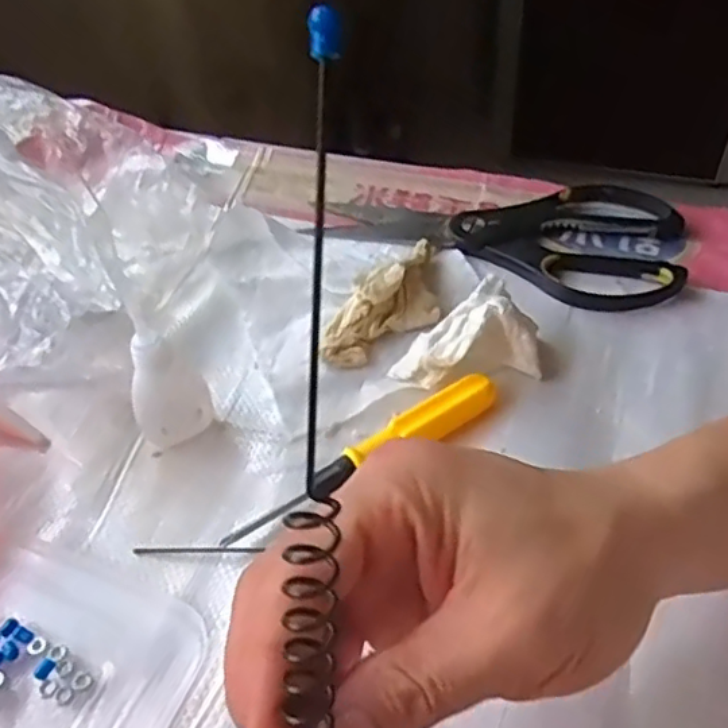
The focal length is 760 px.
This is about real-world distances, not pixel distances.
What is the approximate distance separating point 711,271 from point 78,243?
0.36 meters

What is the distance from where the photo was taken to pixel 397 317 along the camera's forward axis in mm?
405

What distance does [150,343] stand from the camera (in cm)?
33.0

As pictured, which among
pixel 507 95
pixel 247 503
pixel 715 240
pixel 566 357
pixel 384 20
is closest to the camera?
pixel 247 503

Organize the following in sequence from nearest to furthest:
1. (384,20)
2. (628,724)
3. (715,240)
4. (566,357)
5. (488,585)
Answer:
1. (488,585)
2. (628,724)
3. (566,357)
4. (715,240)
5. (384,20)

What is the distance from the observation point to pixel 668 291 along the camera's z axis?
40.9 cm

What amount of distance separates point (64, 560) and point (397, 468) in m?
0.19

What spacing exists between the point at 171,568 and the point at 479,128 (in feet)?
6.03

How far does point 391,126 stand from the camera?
1.92m

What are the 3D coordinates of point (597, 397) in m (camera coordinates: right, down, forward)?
(0.116, 0.016, 0.376)

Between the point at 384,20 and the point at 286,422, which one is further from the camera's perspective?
the point at 384,20

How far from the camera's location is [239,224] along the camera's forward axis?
0.47m

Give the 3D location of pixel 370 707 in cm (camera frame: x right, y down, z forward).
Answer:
(0.1, 8.1, 17.8)

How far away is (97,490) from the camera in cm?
35.9

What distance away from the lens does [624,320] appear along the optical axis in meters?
0.41

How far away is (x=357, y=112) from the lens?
6.127 ft

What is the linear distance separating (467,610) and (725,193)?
1932mm

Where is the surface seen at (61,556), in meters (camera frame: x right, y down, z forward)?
(-0.130, 0.083, 0.325)

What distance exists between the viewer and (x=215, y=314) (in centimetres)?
42.5

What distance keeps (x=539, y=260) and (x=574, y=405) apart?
0.315ft

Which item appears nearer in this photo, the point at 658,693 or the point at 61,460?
the point at 658,693

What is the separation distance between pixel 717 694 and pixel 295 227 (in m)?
0.33
